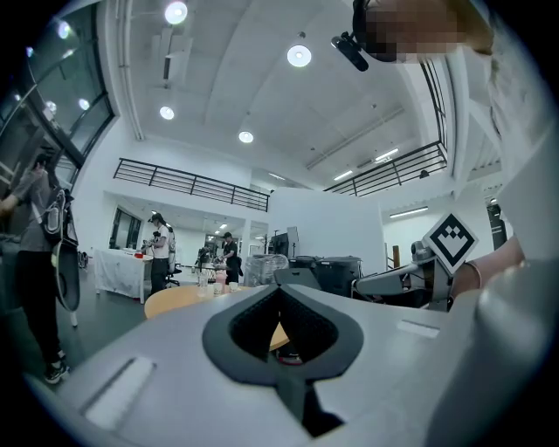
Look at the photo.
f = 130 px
i need the depth for the table located at (169, 300)
I need it in feet. Tell me briefly. The camera sees the table located at (169, 300) at a depth of 1.9 ft.
Range to pixel (201, 151) in feet? Tell me briefly. The distance between the lens and pixel (201, 151) is 14.8 ft.
Is it more than 35 ft from the camera to pixel (209, 155)? no
